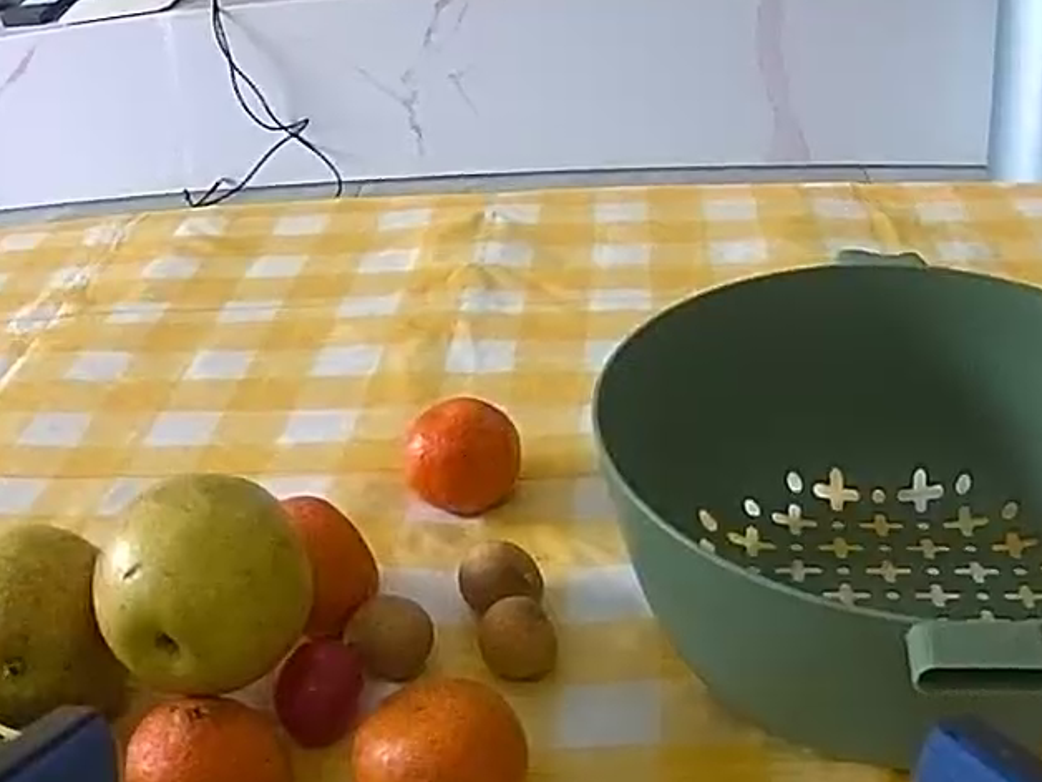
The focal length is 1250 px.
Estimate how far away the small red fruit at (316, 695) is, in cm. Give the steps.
Actual span ~ 3.3 cm
Endpoints: (304, 746), (331, 639)
Apparent span = sqrt((331 - 304)**2 + (746 - 639)**2) = 110 px
Depth = focal length * actual span / apparent span = 1250 * 3.3 / 110 = 37.5 cm
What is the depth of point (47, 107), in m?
1.914
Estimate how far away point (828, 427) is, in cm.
44.5
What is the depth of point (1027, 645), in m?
0.261
